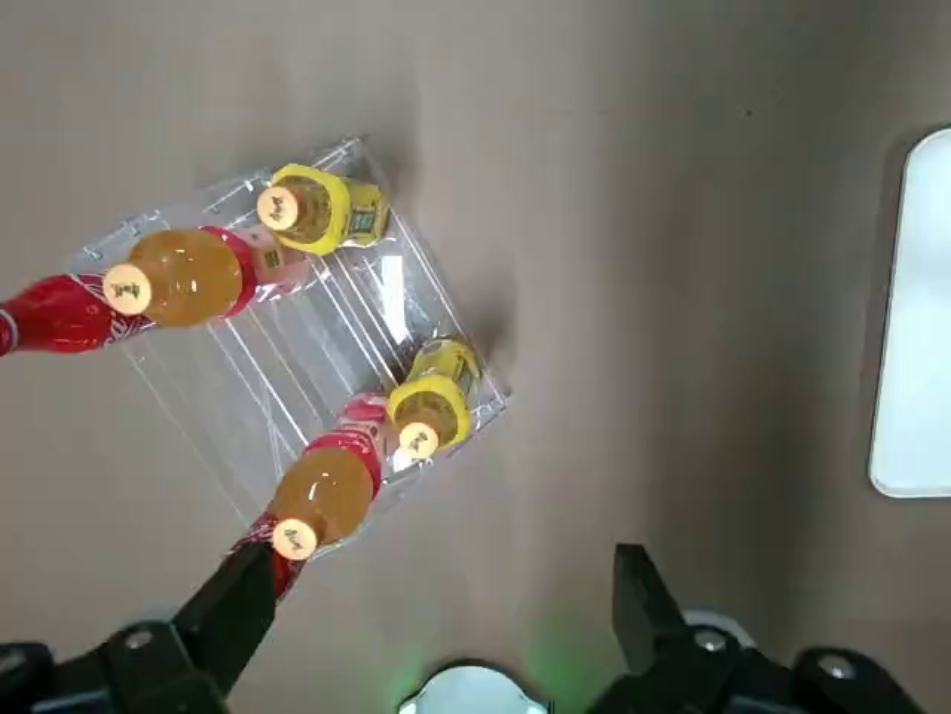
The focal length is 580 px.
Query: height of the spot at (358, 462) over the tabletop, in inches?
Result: 8.6 in
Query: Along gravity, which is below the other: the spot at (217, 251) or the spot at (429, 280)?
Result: the spot at (429, 280)
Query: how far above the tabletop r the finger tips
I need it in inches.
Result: 18.3 in
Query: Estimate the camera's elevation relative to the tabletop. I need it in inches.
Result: 23.8 in
